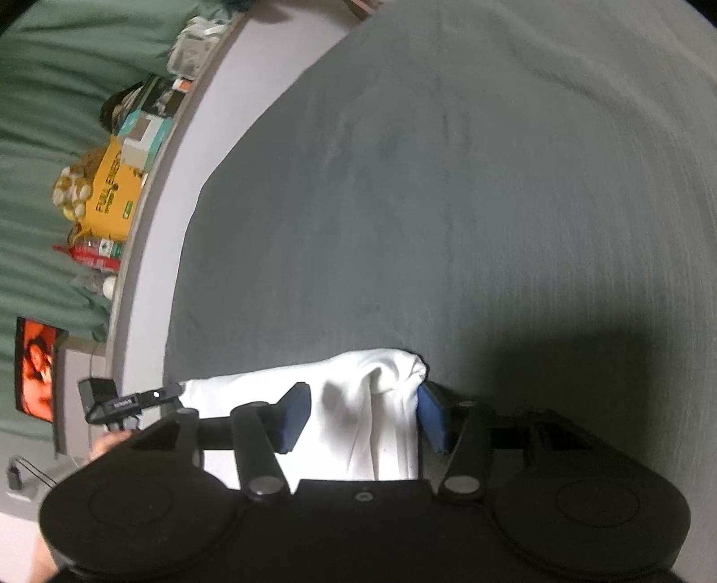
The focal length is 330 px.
1. What's the camera depth reading for point <215, 105>? Reply in plain English.
Along the camera's viewing axis, point <215, 105> is 79.1 centimeters out.
2. Let me know the depth of point <517, 53>. Reply in plain English.
The camera is separated from point <517, 53> by 13.7 centimeters.
3. Depth to point <601, 380>, please. Reply in plain English.
Along the camera's viewing axis, point <601, 380> is 9.5 centimeters out.
4. how far apart point <470, 304> and point <601, 380>
Reply in plain English.
The real-world distance between point <470, 304> and point <601, 380> is approximately 6.8 centimeters.
5. How far is it from point <472, 245> over to point <517, 53>? Reply in plain English.
The distance of point <472, 245> from point <517, 53> is about 12.6 centimeters.
6. If I'm looking through this camera, how far away is point <441, 55>? Reply in plain English.
Point <441, 55> appears at a camera distance of 18.3 centimeters.
